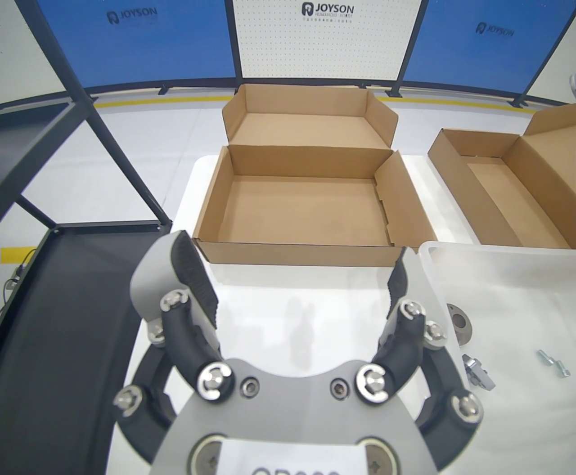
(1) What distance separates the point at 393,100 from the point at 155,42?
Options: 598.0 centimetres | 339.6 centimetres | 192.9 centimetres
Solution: 192.9 centimetres
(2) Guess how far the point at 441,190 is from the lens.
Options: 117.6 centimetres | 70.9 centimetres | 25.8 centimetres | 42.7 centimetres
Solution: 42.7 centimetres
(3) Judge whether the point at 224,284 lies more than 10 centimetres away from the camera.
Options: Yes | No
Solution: Yes
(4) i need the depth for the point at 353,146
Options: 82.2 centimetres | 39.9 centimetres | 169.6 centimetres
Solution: 39.9 centimetres
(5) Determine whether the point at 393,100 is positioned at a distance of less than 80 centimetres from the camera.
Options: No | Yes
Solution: No
